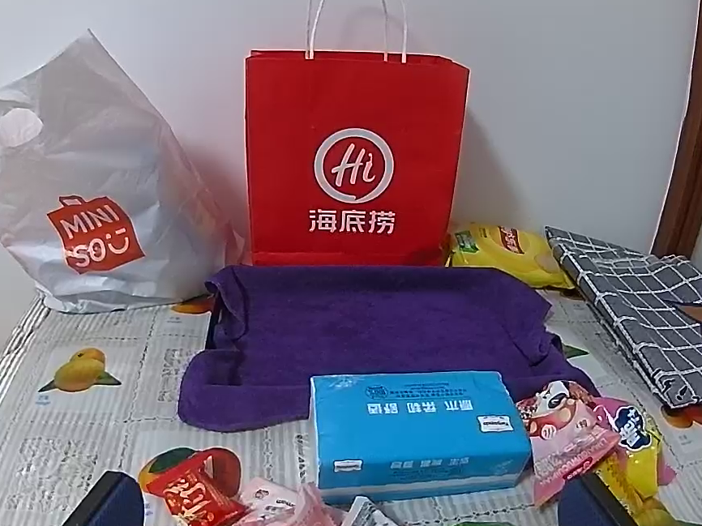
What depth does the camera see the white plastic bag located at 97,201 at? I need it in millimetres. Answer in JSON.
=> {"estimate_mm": 441}
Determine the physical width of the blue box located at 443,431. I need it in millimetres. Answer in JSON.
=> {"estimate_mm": 94}
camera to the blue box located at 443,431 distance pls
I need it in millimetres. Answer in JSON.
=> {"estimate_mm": 344}
